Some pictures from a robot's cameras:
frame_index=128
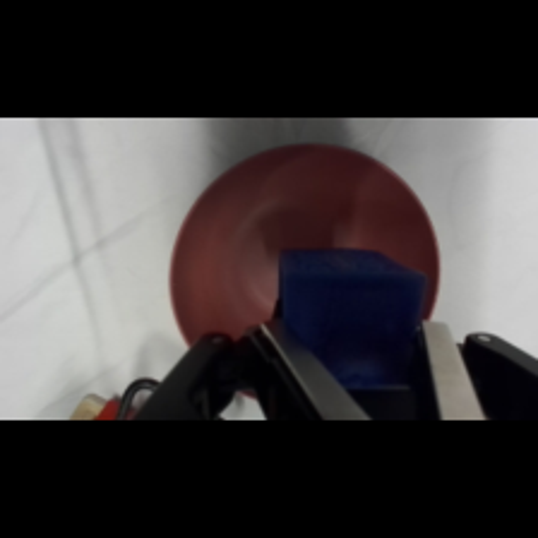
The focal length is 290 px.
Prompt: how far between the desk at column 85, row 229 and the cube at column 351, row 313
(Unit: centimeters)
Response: Approx. 22.0 centimeters

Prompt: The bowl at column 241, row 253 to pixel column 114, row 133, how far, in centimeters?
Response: Approx. 13.0 centimeters

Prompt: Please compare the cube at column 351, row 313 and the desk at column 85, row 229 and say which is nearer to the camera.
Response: The cube

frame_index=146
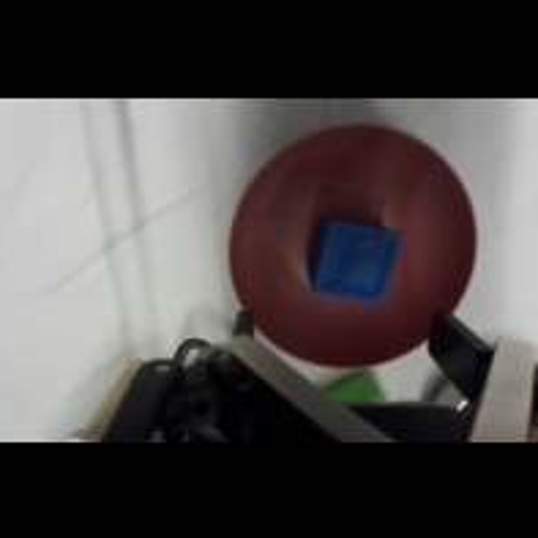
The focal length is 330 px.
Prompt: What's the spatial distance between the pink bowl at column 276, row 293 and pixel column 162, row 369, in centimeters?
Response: Approx. 18.4 centimeters

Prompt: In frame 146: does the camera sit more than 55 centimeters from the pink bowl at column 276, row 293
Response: No

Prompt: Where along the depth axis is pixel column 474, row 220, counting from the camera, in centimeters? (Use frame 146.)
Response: Approx. 22.7 centimeters

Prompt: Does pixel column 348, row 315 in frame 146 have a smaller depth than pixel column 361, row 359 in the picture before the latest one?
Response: No

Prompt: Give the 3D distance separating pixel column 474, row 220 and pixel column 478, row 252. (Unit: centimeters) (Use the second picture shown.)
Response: Approx. 8.0 centimeters

